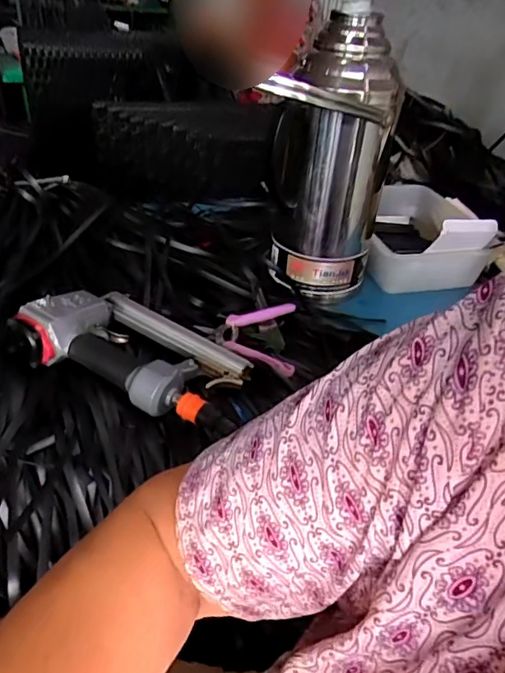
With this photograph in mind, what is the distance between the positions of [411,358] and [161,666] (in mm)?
206

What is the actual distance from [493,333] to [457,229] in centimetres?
59.9

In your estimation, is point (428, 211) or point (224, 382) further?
point (428, 211)

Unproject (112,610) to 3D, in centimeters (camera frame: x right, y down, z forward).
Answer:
(-6.9, 13.5, 24.9)

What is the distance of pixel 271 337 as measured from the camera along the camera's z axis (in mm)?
666

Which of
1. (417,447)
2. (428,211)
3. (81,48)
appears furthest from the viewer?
(81,48)

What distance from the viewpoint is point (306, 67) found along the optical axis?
0.621m

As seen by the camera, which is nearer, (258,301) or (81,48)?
(258,301)

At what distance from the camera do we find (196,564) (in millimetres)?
269

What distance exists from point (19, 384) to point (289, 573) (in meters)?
0.395

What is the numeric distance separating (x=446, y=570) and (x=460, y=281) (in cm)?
69.7

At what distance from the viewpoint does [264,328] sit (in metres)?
0.684

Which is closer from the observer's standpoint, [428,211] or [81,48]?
[428,211]

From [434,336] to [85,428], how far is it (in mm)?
394

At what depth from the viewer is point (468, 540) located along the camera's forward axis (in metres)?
0.185

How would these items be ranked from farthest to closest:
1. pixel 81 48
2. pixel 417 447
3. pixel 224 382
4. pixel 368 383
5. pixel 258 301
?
1. pixel 81 48
2. pixel 258 301
3. pixel 224 382
4. pixel 368 383
5. pixel 417 447

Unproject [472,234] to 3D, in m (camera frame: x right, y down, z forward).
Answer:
(0.320, -0.148, 0.738)

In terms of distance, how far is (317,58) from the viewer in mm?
603

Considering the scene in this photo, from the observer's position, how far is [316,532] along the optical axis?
0.765 ft

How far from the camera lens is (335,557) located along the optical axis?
0.238m

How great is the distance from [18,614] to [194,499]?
0.098 m

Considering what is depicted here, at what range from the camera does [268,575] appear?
25.5cm

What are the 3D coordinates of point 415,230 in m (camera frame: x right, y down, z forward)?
(0.294, -0.190, 0.912)
